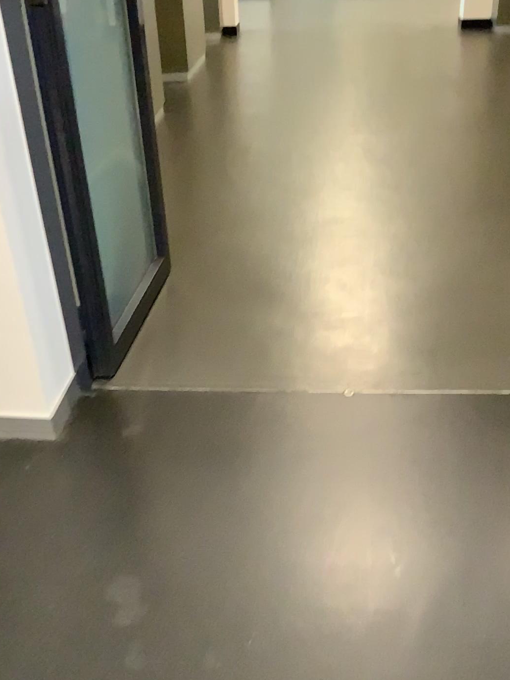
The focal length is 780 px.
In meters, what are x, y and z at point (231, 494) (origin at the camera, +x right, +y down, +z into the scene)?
(-0.07, 0.43, 2.15)

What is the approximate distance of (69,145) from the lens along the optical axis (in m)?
2.37

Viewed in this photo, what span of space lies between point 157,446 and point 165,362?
0.49 m

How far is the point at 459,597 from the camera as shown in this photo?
1780 millimetres

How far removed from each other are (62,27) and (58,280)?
72cm

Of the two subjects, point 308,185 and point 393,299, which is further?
point 308,185

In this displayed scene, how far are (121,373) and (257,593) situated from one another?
1141 mm

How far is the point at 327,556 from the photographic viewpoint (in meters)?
1.92

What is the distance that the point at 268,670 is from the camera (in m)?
1.64

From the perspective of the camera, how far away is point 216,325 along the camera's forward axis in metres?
3.00

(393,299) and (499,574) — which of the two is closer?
(499,574)

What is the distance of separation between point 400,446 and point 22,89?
4.77 feet

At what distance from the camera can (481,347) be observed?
2.75m

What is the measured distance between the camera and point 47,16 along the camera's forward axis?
2202mm

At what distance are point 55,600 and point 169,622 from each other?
290 millimetres

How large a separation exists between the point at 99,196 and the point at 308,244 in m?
1.06

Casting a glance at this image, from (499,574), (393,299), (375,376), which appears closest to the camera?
(499,574)

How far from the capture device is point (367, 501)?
2.09 metres

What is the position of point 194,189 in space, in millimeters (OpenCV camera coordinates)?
(-331, -827, 4374)

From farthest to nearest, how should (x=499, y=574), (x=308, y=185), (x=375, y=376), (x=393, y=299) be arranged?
(x=308, y=185) → (x=393, y=299) → (x=375, y=376) → (x=499, y=574)

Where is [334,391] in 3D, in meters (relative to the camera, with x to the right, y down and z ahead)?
(0.26, 0.17, 2.57)

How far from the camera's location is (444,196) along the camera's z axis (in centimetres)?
410
